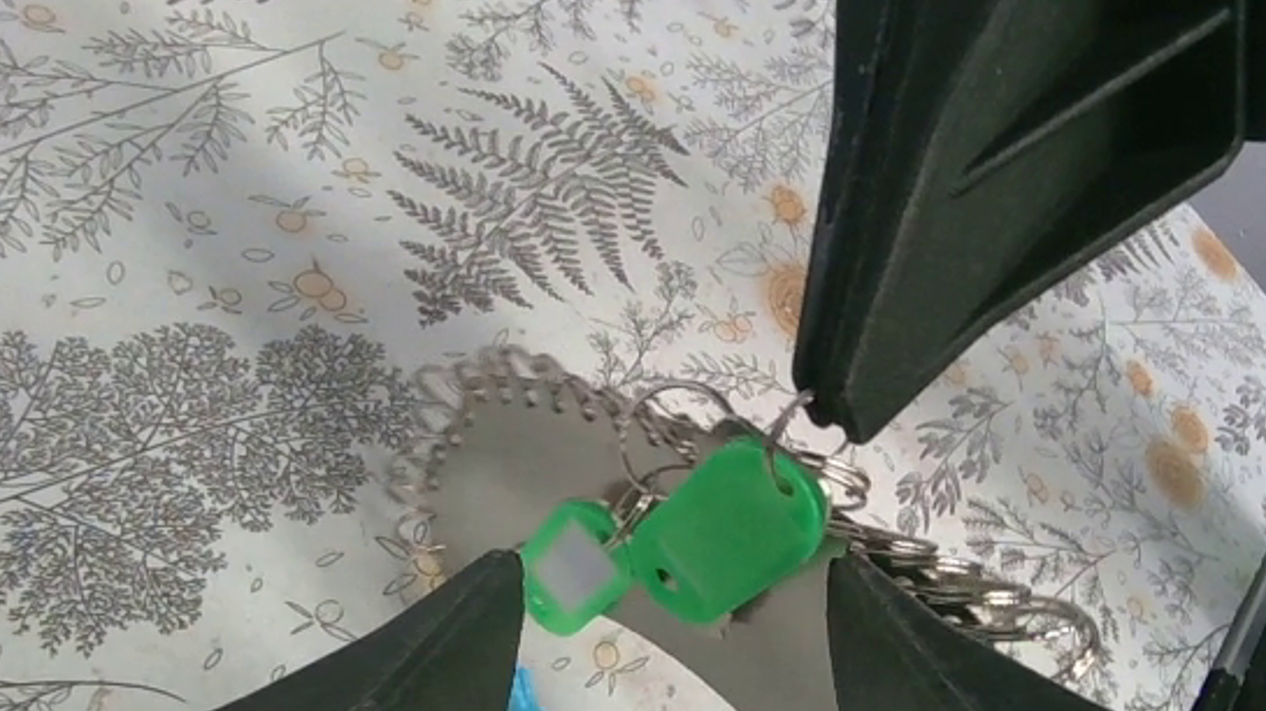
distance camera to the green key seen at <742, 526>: 13.0 centimetres
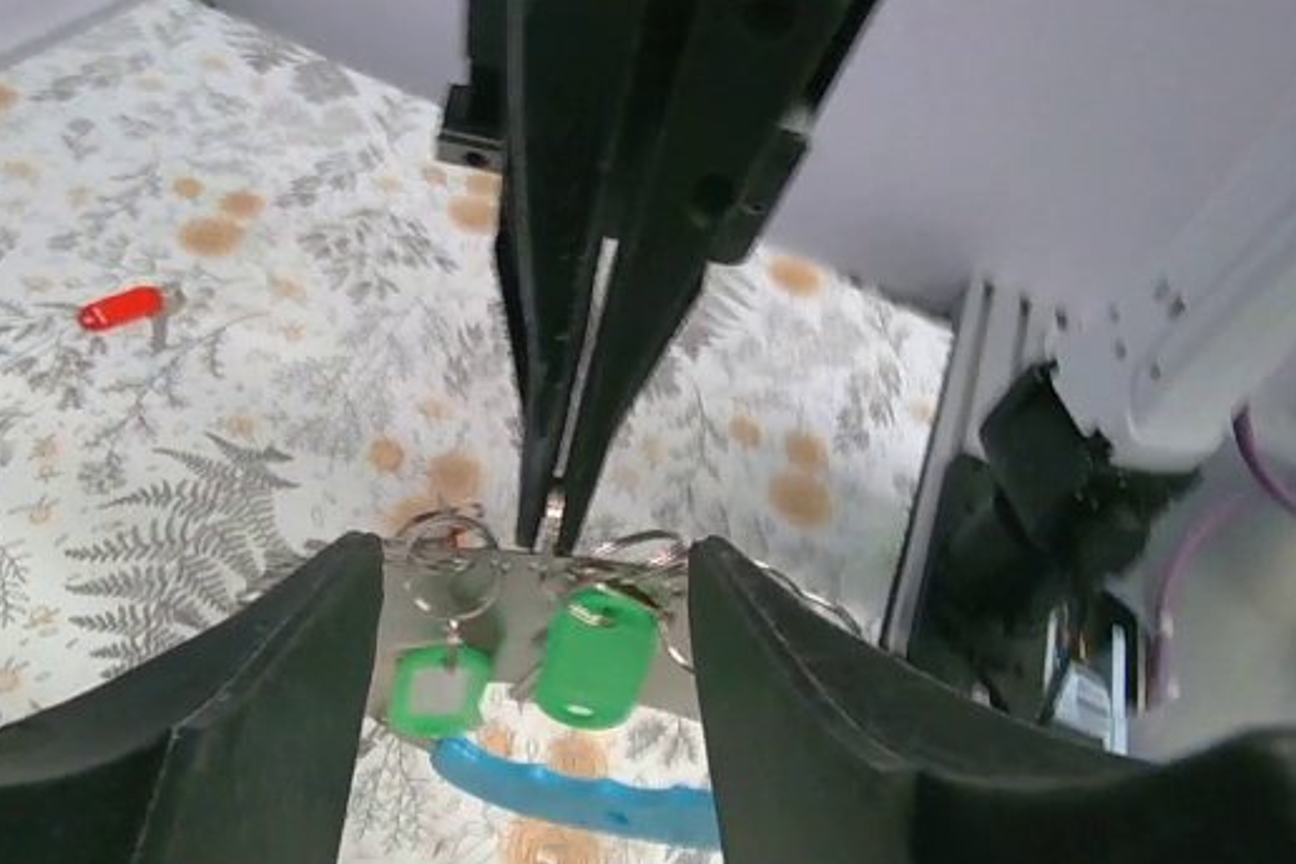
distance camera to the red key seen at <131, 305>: 57.2 centimetres
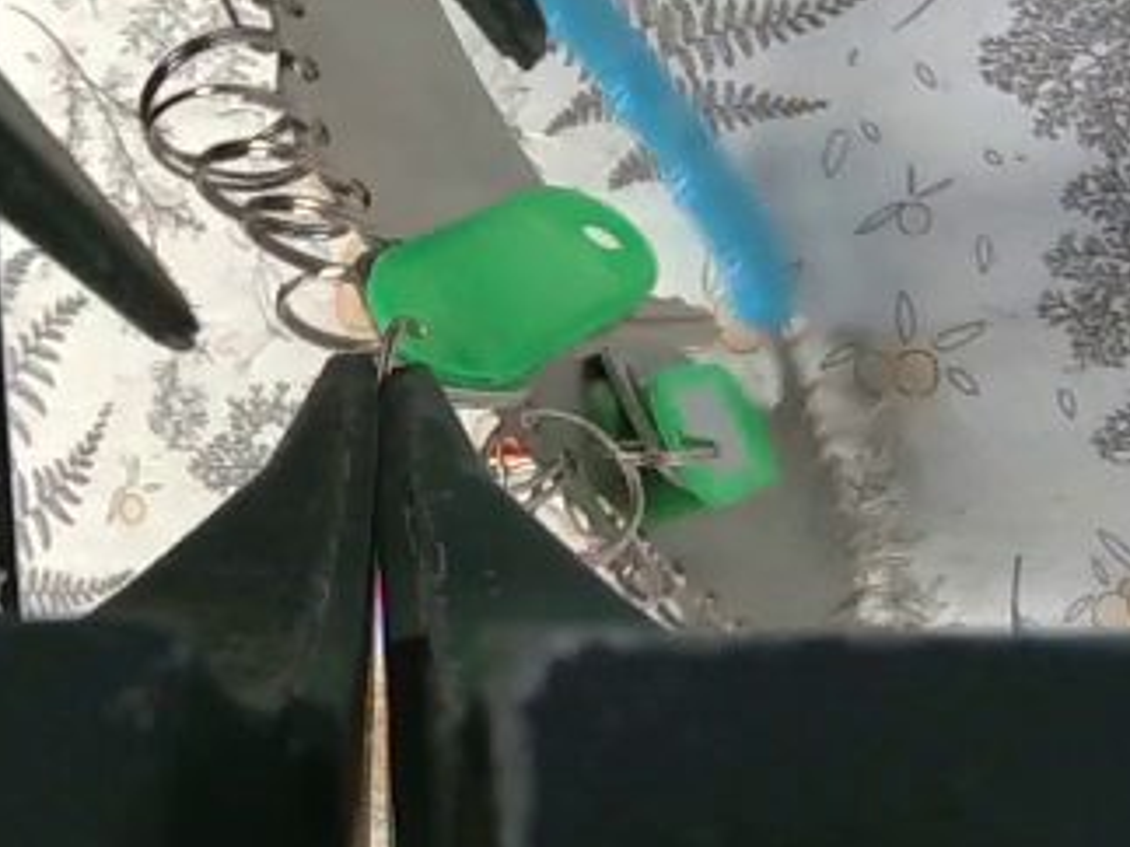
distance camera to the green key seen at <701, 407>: 19.1 centimetres
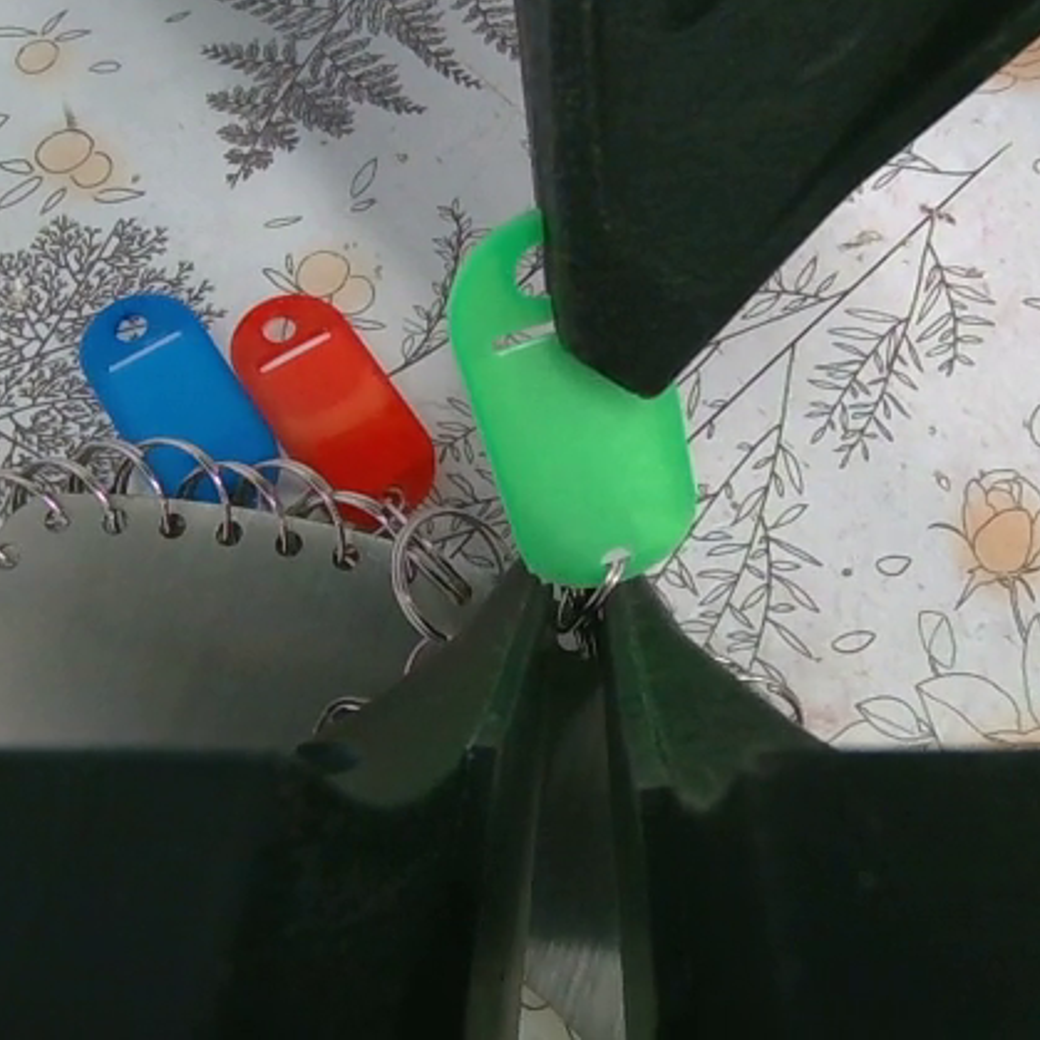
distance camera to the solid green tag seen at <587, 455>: 10.8 centimetres
